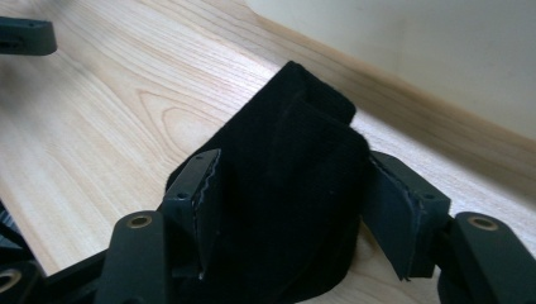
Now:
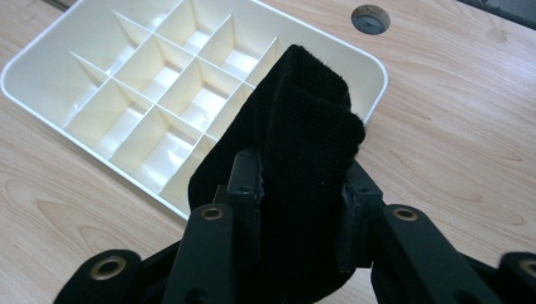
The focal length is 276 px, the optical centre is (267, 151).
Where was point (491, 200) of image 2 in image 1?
out of view
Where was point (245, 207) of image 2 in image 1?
on the gripper
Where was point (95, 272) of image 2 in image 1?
on the gripper
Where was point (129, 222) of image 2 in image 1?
hidden
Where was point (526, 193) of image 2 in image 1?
out of view
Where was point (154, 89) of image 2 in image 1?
out of view
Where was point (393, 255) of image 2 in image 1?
on the gripper
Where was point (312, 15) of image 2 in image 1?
out of view
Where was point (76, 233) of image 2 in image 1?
hidden
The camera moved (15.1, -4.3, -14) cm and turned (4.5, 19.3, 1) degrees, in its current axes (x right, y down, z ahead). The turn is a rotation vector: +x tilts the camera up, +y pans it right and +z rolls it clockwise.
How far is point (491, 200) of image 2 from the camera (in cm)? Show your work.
Same point in image 1: out of view, so can't triangulate
Estimated depth ≈ 27.3 cm
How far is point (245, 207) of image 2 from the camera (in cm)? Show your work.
Same point in image 1: it moves with the camera, so can't triangulate
Estimated depth ≈ 7.4 cm
